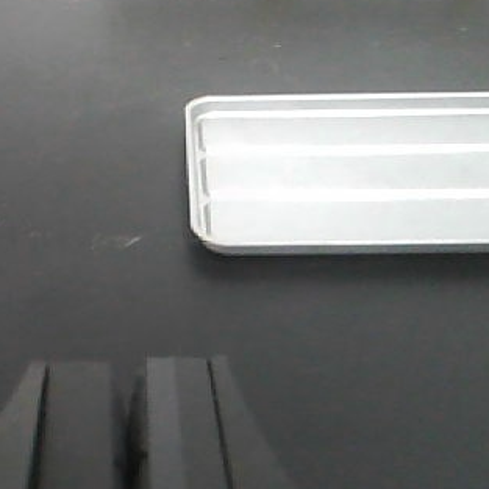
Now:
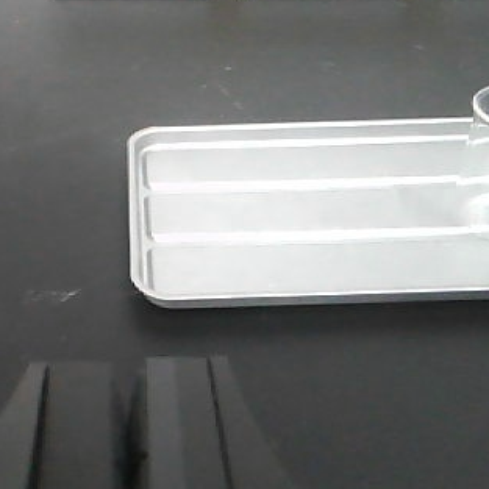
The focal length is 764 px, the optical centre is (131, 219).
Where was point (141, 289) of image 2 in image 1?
[200, 237]
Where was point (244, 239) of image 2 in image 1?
[294, 196]
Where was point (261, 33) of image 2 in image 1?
[309, 14]
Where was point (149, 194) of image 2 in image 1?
[205, 156]
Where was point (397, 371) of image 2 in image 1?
[437, 311]
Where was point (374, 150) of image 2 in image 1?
[418, 121]
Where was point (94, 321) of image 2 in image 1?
[156, 262]
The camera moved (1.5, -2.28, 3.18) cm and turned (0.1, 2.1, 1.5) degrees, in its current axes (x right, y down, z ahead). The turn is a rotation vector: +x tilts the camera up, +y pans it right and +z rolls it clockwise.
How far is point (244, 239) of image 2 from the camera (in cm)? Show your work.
In image 1: (294, 196)
Lens distortion: small
Without the rotation = (294, 196) rotated by (-0.1, -2.1, -1.5) degrees = (264, 194)
Shift in y = 194 - 239 = -45 px
Pixels from centre = 194 - 219 = -25 px
Depth = (focal length * move down - pixels from centre * move ahead) / shift = (764 * (-2.28) - (-25) * 3.18) / (-45) = (-1741.92 - (-79.5)) / (-45) = -1662.42 / (-45) = 36.9 cm
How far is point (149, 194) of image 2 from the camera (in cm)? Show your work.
In image 1: (205, 156)
Lens distortion: small
Without the rotation = (205, 156) rotated by (-0.1, -2.1, -1.5) degrees = (175, 156)
Shift in y = 156 - 194 = -38 px
Pixels from centre = 156 - 219 = -63 px
Depth = (focal length * move down - pixels from centre * move ahead) / shift = (764 * (-2.28) - (-63) * 3.18) / (-38) = (-1741.92 - (-200.34)) / (-38) = -1541.58 / (-38) = 40.6 cm
